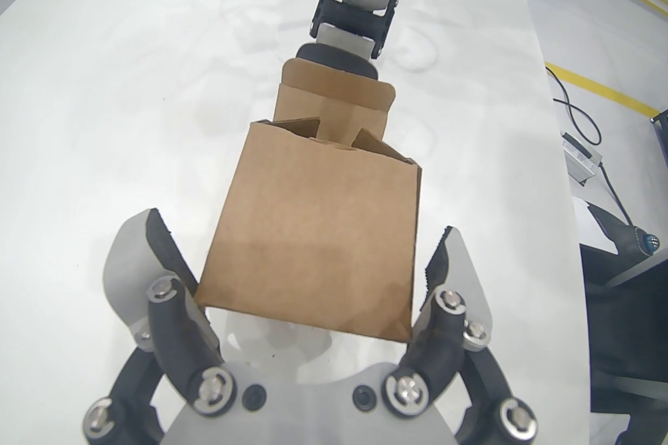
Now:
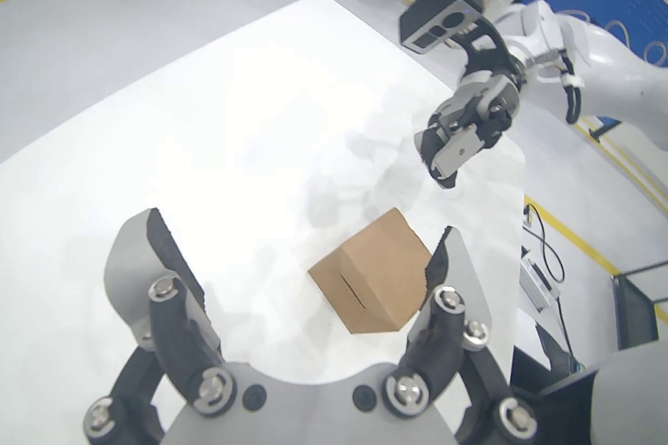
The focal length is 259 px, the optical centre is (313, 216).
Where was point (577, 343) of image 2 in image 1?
[632, 207]
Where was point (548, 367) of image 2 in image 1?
[614, 251]
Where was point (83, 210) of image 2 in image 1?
out of view
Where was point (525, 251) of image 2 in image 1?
[555, 123]
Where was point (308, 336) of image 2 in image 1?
hidden
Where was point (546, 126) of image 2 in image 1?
out of view
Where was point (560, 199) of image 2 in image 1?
[574, 49]
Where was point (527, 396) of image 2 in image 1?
[597, 291]
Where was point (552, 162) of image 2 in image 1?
[554, 9]
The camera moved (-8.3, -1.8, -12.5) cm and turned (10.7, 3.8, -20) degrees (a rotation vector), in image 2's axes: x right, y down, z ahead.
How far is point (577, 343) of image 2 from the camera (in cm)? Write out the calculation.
In image 1: (632, 207)
Lens distortion: too large to triangulate
Depth ~ 114.5 cm
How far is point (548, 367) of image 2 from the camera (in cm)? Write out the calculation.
In image 1: (614, 251)
Lens distortion: too large to triangulate
Depth ~ 61.2 cm
